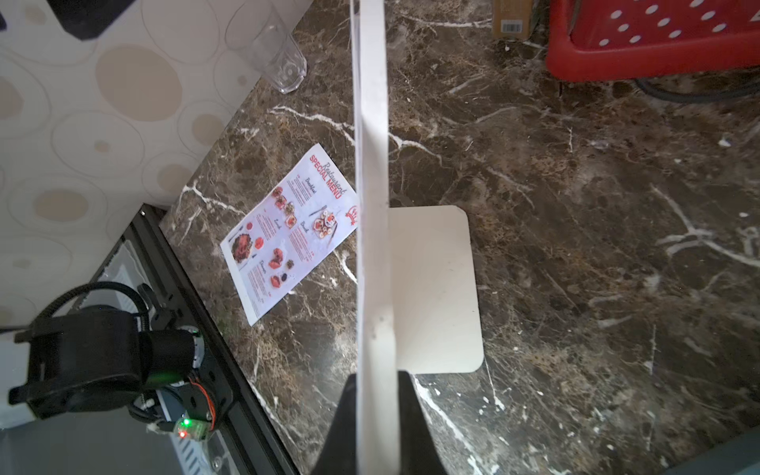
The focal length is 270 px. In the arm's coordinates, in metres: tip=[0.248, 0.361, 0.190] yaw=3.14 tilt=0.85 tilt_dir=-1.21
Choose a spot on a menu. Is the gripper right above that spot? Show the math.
Menu: at (304, 218)
Going straight down, the gripper lands at: (448, 352)
Gap right in the image ≈ -0.176 m
Gap up in the image ≈ 0.149 m
Image right, in the arm's axes = (cos(yaw), sin(yaw)) = (cos(3.14), sin(3.14)) = (-1.000, 0.002)
Image up, in the arm's axes = (-sin(yaw), cos(yaw)) = (-0.002, -1.000)
Move = gap right × image right + gap up × image up = -0.176 × (-1.000, 0.002) + 0.149 × (-0.002, -1.000) = (0.176, -0.149) m
New position = tip + move = (0.248, 0.361) + (0.176, -0.149) = (0.424, 0.212) m
Length of the move = √(0.176² + (-0.149)²) = 0.231 m
Lined up (within 0.02 m)? 0.231 ≥ 0.02, so no
